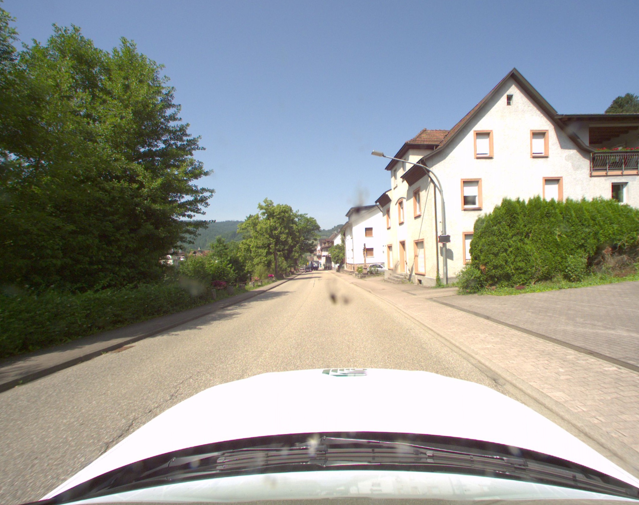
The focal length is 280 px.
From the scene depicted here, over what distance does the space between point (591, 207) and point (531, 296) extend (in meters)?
5.27

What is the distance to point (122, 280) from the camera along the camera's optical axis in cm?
1058

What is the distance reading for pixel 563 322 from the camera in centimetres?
536

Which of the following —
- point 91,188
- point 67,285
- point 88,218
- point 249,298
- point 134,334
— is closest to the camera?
point 134,334

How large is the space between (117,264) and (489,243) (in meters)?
14.2

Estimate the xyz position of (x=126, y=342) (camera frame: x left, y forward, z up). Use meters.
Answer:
(4.38, 6.63, -2.04)

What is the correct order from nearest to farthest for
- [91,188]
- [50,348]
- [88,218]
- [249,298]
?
[50,348], [91,188], [88,218], [249,298]

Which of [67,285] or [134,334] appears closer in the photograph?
[134,334]

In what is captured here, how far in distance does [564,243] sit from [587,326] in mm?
6951

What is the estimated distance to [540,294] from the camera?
28.8 ft

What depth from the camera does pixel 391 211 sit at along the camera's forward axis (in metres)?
23.3

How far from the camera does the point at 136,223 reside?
38.6 feet

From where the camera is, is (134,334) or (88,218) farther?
(88,218)

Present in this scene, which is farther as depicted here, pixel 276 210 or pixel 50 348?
pixel 276 210

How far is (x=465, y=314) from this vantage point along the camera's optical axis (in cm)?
728

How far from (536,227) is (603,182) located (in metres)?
10.2

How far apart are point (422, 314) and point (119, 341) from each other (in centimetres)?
764

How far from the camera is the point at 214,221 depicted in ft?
48.1

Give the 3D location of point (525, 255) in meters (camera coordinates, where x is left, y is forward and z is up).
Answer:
(-8.09, 10.19, -0.12)

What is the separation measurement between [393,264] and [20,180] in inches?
841

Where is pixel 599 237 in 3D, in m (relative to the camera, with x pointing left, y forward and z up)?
(-11.04, 10.05, 0.61)

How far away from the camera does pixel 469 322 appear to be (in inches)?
249

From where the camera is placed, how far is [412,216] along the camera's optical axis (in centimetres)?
1823
